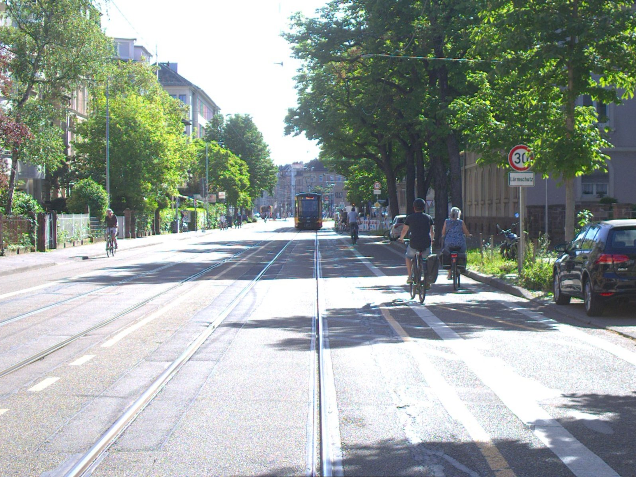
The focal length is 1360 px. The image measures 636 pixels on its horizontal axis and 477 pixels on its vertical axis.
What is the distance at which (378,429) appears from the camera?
9.32 metres

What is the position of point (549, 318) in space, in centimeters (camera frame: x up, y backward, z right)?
(-115, -1953, 332)

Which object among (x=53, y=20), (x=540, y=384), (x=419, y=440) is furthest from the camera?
(x=53, y=20)

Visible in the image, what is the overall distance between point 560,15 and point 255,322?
1080 cm

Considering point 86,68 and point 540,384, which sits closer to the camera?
point 540,384

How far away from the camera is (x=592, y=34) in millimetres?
27862

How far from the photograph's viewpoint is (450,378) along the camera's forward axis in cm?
1214

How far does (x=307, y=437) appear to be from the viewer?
897 centimetres

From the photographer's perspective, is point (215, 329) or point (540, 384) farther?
point (215, 329)

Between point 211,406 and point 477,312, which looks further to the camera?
point 477,312

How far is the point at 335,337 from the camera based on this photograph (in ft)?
52.9

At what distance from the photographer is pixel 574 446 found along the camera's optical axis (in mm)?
8636

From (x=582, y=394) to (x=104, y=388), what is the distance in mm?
3949

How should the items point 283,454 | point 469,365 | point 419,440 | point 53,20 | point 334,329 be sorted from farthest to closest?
point 53,20
point 334,329
point 469,365
point 419,440
point 283,454

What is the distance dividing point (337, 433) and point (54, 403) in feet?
8.33

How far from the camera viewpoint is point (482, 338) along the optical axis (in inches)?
626

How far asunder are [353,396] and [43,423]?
2.74 meters

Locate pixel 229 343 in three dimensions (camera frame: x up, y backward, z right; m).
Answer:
(-1.18, -15.46, -1.00)

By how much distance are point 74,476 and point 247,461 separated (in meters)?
1.03

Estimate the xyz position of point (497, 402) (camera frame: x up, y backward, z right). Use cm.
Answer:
(-127, -1062, 140)

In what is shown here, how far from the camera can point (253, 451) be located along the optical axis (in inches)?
335

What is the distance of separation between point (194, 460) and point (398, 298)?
15.4 meters

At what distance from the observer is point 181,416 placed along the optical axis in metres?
9.99
